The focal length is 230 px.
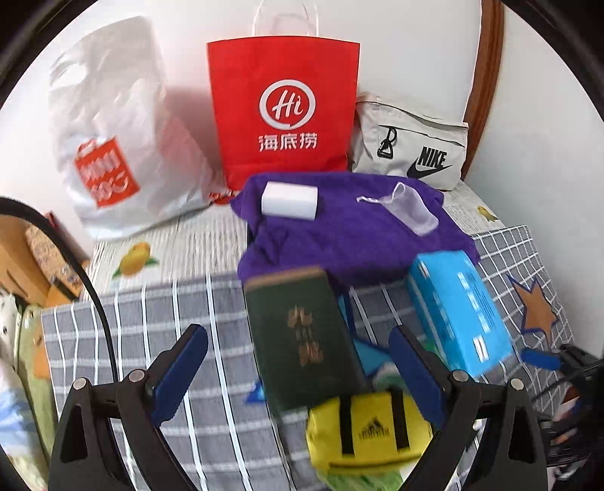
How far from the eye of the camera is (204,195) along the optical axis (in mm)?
352

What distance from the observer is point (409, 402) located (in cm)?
16.3

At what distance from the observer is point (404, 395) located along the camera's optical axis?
6.67 inches

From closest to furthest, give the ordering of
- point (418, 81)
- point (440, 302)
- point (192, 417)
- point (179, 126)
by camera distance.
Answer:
point (192, 417) → point (440, 302) → point (179, 126) → point (418, 81)

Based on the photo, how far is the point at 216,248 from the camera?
0.317 m

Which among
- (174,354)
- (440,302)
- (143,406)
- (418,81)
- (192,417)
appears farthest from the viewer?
(418,81)

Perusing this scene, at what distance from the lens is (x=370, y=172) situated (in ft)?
1.362

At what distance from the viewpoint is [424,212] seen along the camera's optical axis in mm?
354

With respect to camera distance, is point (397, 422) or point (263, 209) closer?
point (397, 422)

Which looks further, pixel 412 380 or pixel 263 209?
pixel 263 209

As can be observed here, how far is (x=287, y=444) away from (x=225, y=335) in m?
0.129

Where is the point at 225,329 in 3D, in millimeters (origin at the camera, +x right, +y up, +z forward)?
(-78, -72, 233)

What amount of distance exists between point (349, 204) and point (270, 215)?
14.1 centimetres

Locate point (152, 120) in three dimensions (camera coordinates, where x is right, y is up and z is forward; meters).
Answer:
(-0.176, 0.171, 0.200)

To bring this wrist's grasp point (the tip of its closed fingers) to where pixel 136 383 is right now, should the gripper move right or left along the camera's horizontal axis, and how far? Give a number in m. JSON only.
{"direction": "left", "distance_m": 0.057}

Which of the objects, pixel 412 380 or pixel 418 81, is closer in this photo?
pixel 412 380

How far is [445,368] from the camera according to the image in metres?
0.070

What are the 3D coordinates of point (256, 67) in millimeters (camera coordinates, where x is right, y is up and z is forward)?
(-59, 277, 239)

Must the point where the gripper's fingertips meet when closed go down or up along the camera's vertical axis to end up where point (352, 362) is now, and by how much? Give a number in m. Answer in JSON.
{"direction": "down", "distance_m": 0.043}

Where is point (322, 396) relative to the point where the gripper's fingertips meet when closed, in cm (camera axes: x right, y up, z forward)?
(1.8, -6.3, 1.8)

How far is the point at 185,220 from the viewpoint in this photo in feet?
1.147

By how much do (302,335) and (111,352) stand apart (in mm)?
232

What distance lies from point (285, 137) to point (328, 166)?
98mm

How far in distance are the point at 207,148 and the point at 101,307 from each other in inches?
14.51

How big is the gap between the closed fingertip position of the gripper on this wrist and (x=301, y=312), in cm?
6.1

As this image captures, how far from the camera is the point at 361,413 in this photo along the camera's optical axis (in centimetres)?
16.9

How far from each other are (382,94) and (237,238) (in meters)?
0.380
